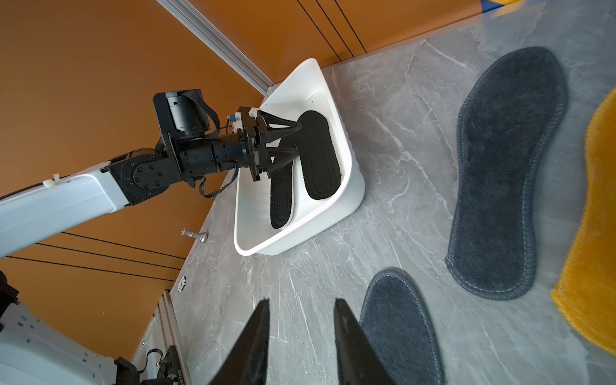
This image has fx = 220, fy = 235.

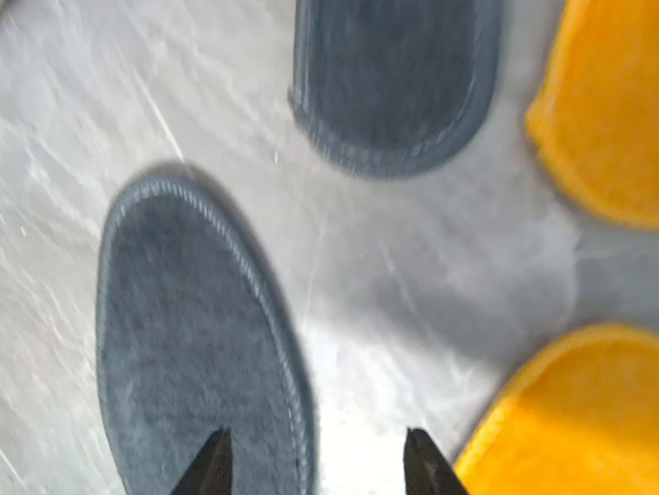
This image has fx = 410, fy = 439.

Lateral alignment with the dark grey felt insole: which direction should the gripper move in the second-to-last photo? Right.
